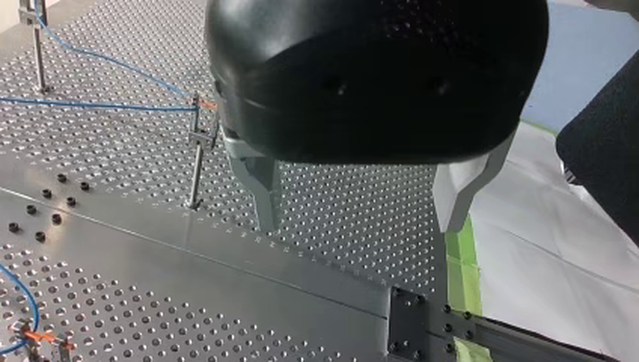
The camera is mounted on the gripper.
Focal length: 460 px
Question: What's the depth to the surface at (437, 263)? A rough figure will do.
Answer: Close to 27 inches.

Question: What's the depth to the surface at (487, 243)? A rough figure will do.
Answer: Close to 30 inches.

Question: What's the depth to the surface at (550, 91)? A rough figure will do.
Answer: Close to 46 inches.

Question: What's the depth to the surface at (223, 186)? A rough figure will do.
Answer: Close to 26 inches.

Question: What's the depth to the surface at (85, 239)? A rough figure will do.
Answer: Close to 21 inches.

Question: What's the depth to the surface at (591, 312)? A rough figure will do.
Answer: Close to 29 inches.

